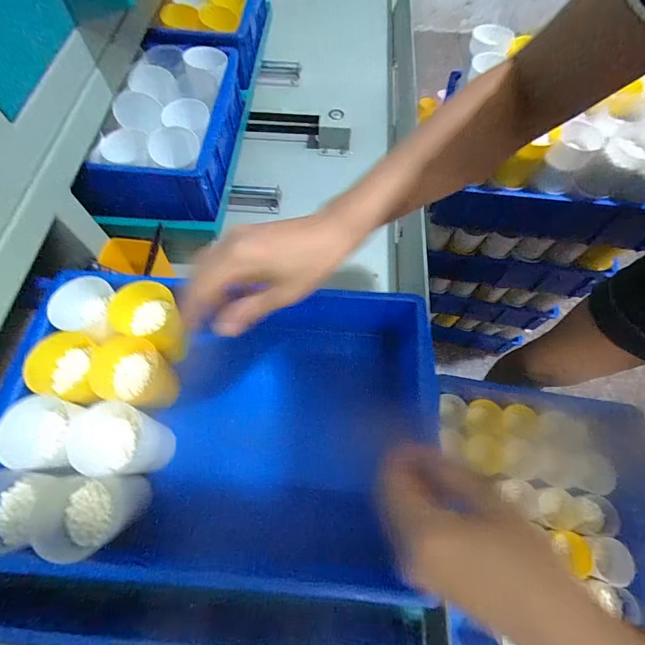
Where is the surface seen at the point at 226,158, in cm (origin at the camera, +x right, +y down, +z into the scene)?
(-14.6, -24.9, 53.7)

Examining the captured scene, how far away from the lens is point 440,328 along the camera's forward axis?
1061 mm

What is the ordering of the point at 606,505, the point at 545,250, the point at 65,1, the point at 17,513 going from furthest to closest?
the point at 545,250
the point at 606,505
the point at 65,1
the point at 17,513

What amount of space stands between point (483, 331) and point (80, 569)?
3.309 ft

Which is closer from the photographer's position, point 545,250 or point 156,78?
point 156,78

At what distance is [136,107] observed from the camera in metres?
0.482

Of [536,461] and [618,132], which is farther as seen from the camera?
[536,461]

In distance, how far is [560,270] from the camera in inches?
28.10

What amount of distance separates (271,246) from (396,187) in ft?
0.362

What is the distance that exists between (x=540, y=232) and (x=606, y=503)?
0.470 metres

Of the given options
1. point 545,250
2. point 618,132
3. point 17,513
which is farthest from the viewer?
point 545,250

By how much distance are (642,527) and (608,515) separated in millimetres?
47

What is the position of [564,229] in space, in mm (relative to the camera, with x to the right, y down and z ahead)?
(419, -162, 615)

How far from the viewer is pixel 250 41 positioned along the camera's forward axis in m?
0.616

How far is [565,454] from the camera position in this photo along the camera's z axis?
24.63 inches

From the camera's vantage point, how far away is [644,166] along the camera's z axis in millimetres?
485

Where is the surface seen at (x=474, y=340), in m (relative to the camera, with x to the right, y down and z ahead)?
(0.461, 0.054, 1.073)

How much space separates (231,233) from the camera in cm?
26.0

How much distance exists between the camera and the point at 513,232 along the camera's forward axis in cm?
64.6

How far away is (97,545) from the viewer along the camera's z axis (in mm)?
303

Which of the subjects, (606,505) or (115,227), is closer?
(115,227)

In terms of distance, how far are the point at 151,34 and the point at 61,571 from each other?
2.347 feet

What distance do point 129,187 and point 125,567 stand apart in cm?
43.5
